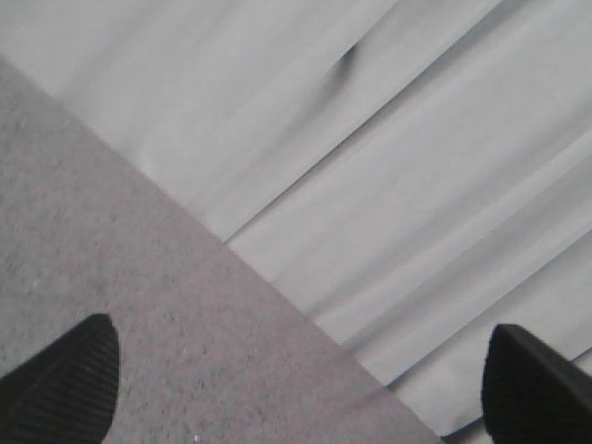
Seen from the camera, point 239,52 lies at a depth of 571 millimetres.
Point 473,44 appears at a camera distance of 618 millimetres.
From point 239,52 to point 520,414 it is 524 millimetres.
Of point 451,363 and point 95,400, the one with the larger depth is point 451,363.
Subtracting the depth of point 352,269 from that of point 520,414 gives -670 millimetres.
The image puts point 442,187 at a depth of 722 millimetres.
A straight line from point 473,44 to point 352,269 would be 332 millimetres long.
